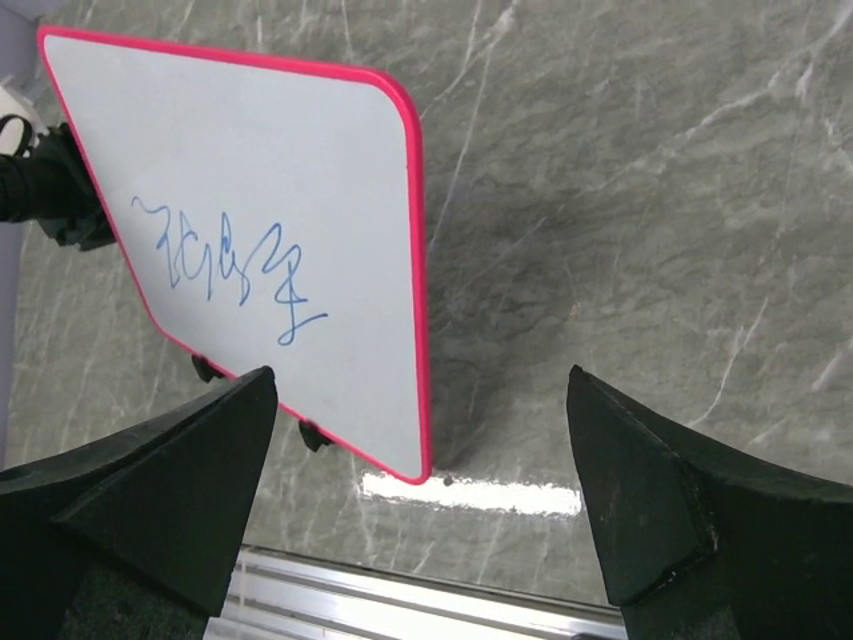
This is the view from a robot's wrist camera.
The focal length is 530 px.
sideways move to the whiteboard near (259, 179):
Left: 10.0cm
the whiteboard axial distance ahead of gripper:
17.5cm
